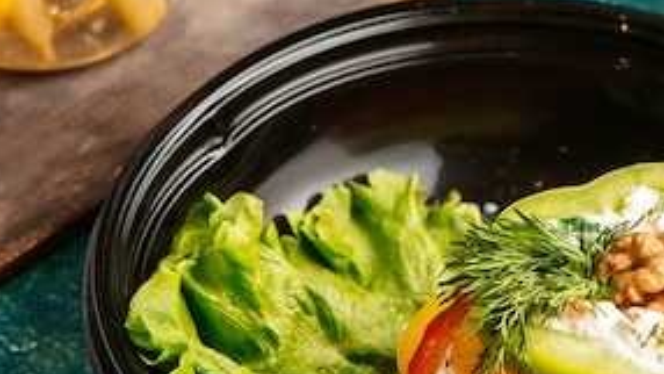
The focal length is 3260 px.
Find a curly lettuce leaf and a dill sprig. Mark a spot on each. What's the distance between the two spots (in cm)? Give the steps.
Curly lettuce leaf: pixel (312, 347), depth: about 74.2 cm
Dill sprig: pixel (523, 279), depth: about 70.0 cm
Difference across the image: about 5.1 cm
Depth difference = 74.2 - 70.0 = 4.2 cm
Straight-line distance = sqrt(difference across the image^2 + depth difference^2) = sqrt(5.1^2 + 4.2^2) = 6.6 cm
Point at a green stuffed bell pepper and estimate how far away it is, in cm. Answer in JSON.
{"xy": [634, 300], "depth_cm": 69.3}
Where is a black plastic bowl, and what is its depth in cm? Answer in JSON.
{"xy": [502, 149], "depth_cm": 81.1}
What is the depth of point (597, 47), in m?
0.805
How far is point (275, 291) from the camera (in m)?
0.747
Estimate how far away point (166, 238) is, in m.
0.756
